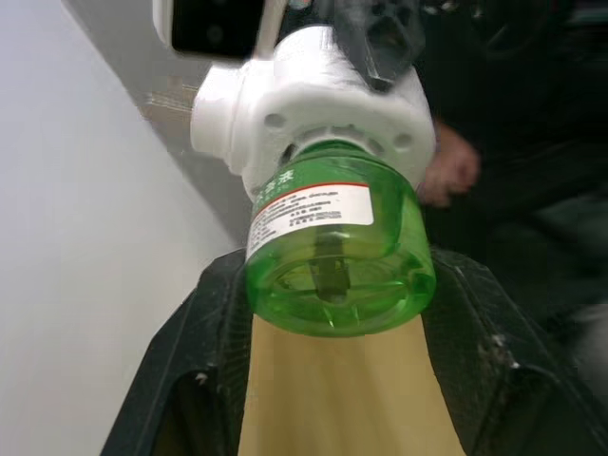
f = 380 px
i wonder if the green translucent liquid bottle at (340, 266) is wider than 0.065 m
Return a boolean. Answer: false
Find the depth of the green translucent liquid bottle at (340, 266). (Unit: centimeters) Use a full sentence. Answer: Measured from the camera, the green translucent liquid bottle at (340, 266) is 7.3 cm away.
